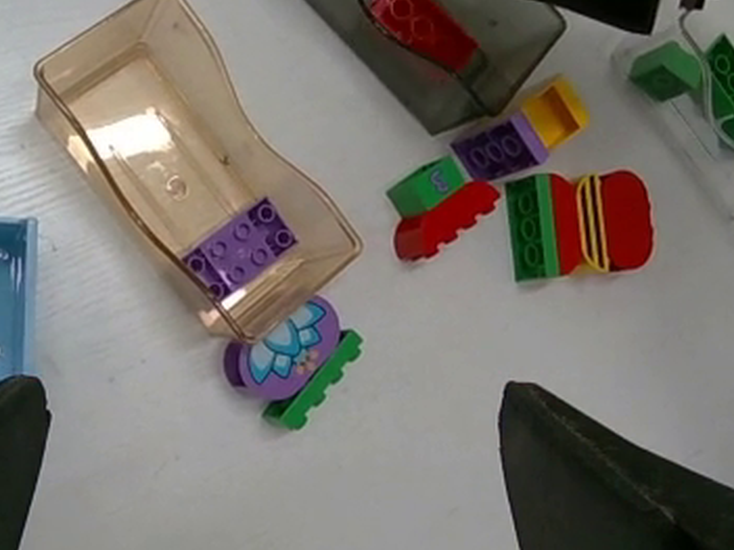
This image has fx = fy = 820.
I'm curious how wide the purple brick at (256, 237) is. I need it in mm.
about 32mm

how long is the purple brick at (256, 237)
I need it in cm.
about 5.6cm

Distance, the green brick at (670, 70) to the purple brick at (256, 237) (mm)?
about 308mm

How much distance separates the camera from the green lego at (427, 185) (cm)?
about 46.7cm

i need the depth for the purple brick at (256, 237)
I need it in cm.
about 43.9cm

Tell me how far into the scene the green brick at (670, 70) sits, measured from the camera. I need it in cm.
about 53.7cm

